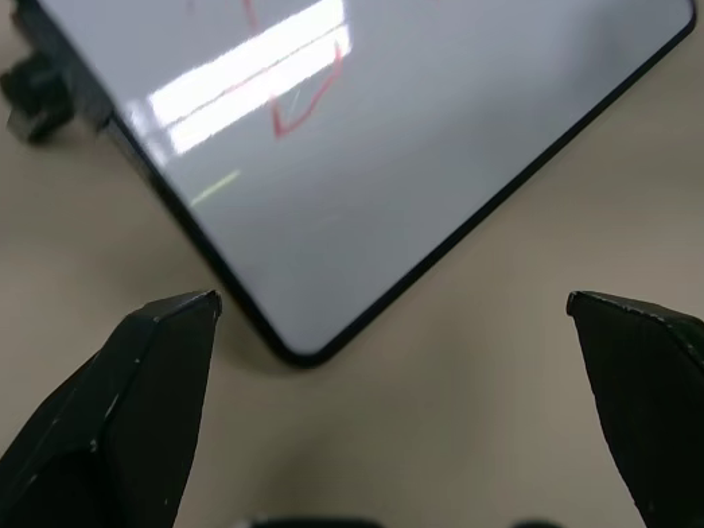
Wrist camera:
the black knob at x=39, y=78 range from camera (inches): 5.0
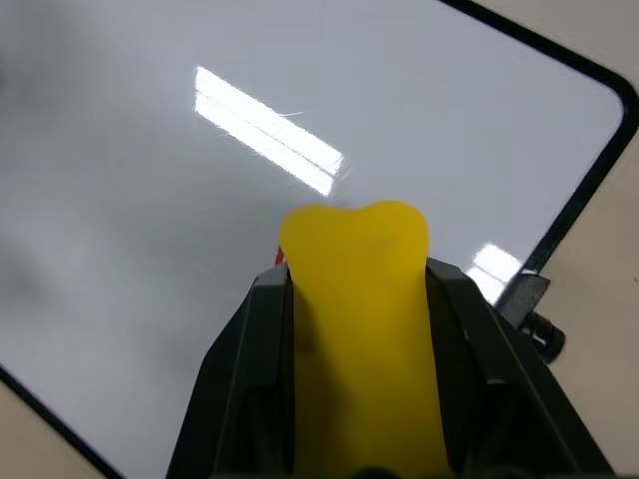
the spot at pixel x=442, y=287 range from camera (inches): 3.2
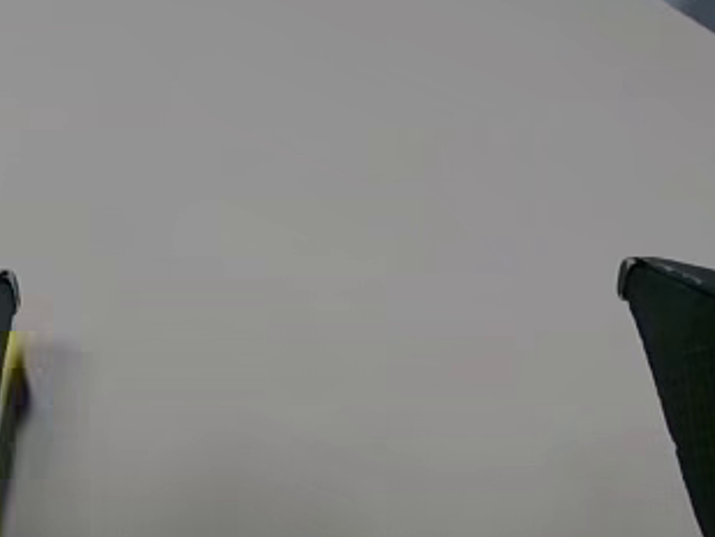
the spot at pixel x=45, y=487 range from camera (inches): 7.0
